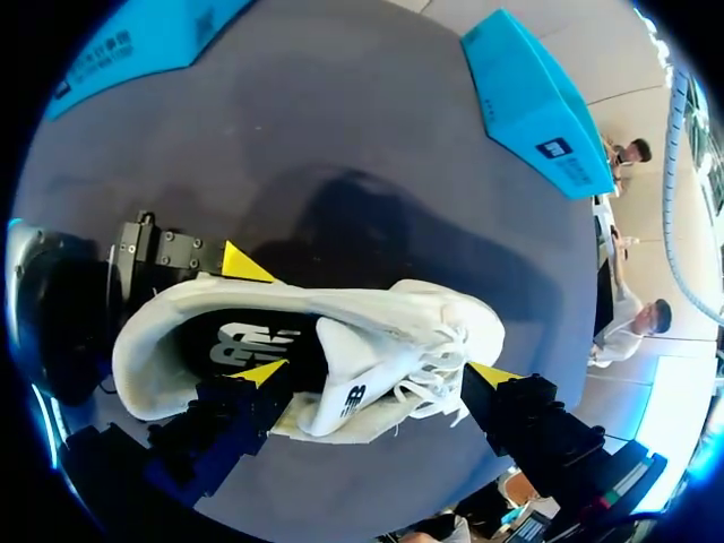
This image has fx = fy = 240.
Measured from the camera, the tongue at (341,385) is 79 mm away.
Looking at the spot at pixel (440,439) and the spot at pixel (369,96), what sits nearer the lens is the spot at pixel (369,96).
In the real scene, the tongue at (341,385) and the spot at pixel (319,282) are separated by 121 mm, point to point.
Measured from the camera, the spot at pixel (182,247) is 104 mm away.
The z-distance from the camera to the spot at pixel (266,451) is 162 mm.
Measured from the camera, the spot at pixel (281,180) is 173 mm away.
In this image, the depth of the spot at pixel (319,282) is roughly 189 mm.
